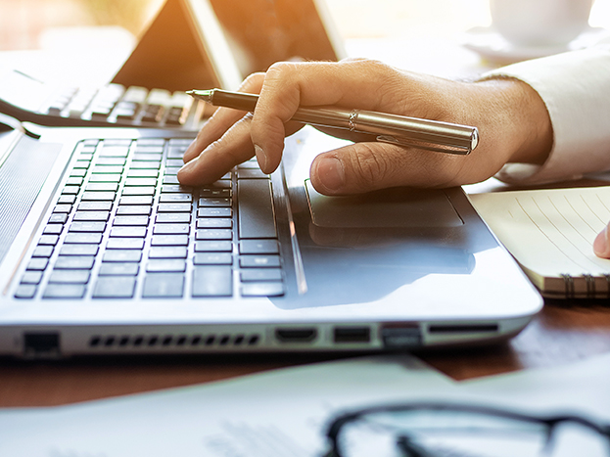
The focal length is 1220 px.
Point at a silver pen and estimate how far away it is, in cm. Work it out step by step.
Location: (366, 124)
Endpoints: (188, 93), (476, 142)
Span in pixels = sqrt((476 - 188)^2 + (142 - 93)^2) = 292 px
Actual span: about 15.0 cm
Distance = focal length * actual span / span in pixels = 1220 * 15.0 / 292 = 62.7 cm
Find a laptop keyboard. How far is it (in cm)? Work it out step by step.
Location: (154, 230)
Endpoints: (42, 230), (275, 230)
Span in pixels = 275 - 42 = 233 px
Actual span: about 10.8 cm
Distance = focal length * actual span / span in pixels = 1220 * 10.8 / 233 = 56.5 cm
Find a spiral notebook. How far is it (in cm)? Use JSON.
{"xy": [562, 239], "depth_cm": 59.9}
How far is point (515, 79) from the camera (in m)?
0.727
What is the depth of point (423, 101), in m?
0.654
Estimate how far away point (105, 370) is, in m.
0.492
